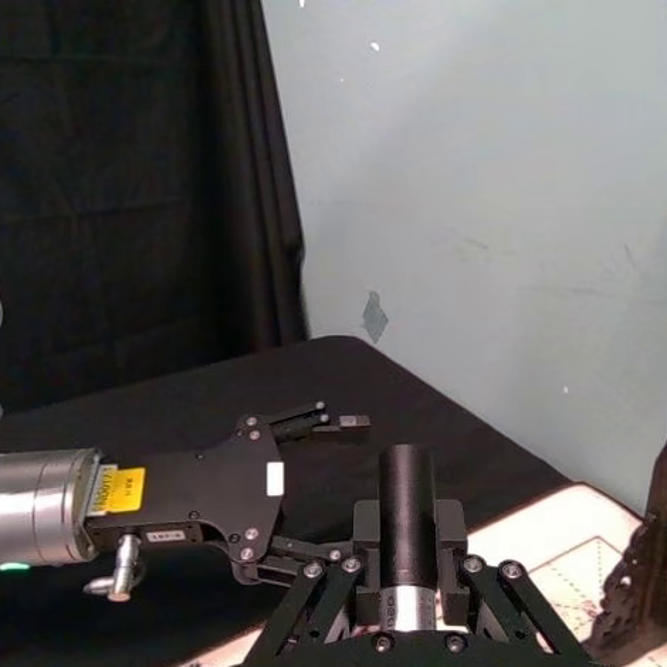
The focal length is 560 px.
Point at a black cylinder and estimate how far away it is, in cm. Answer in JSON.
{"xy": [408, 513], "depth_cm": 15.7}
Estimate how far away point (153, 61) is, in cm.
84.9
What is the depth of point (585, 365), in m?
0.450
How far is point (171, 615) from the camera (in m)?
0.372
